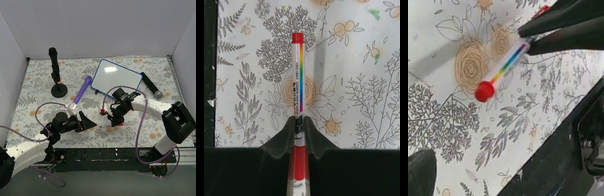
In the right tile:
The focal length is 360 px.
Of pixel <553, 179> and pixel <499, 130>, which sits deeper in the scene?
Pixel <553, 179> is the farther one.
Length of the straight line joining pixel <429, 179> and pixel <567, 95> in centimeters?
Looks like 29.3 cm.
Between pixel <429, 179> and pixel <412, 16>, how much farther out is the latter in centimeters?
The gap is 7.5 cm.
